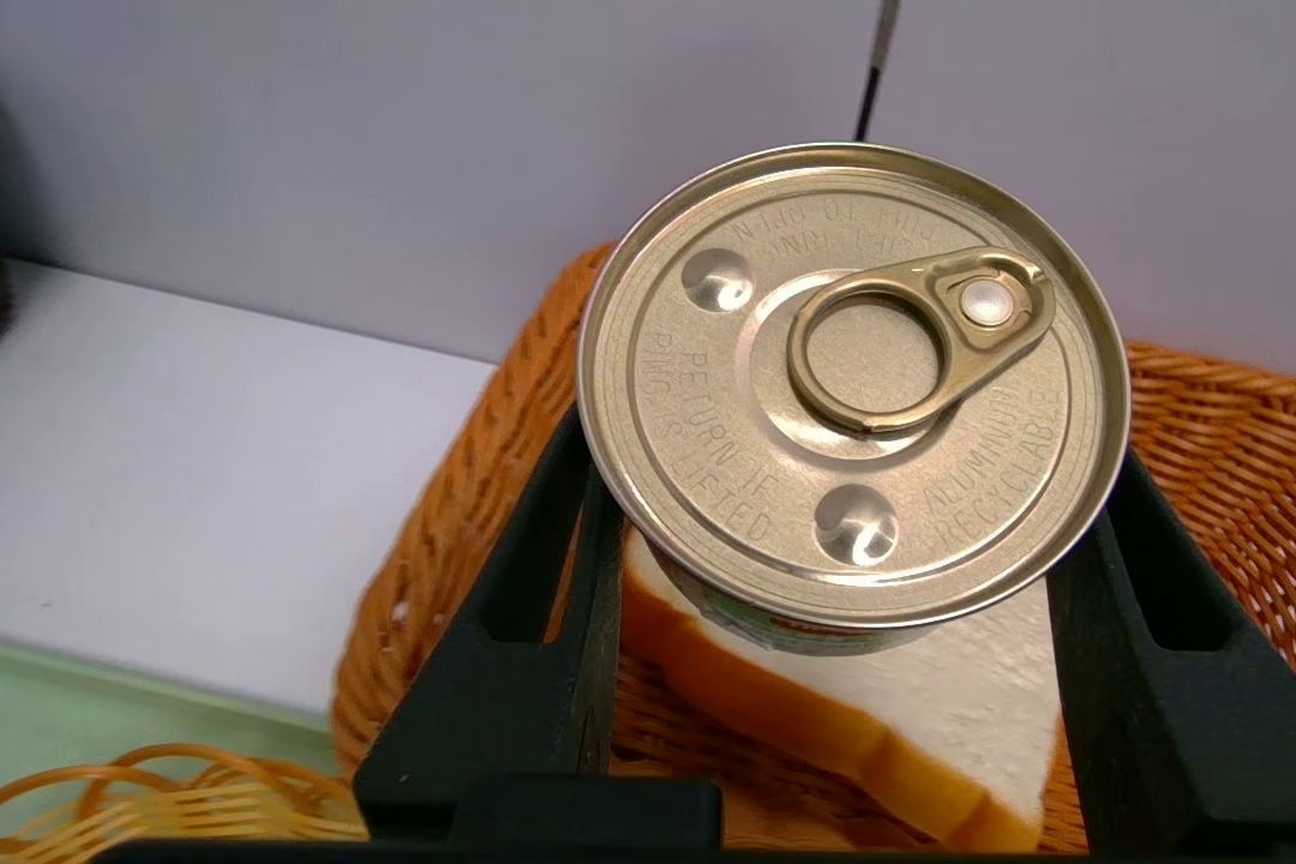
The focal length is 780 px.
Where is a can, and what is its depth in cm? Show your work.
Pixel: (852, 361)
Edge pixels: (712, 171), (994, 601)
Apparent size = √((994 − 712)² + (601 − 171)²) = 514 px
Actual size ≈ 6.6 cm
Distance from the camera = focal length × actual size ÷ apparent size = 780 × 6.6 ÷ 514 = 10.0 cm
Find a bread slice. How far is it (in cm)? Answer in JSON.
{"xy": [922, 718], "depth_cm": 18.8}
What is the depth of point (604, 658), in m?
0.092
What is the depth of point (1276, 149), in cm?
22.2
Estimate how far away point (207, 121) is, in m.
0.283
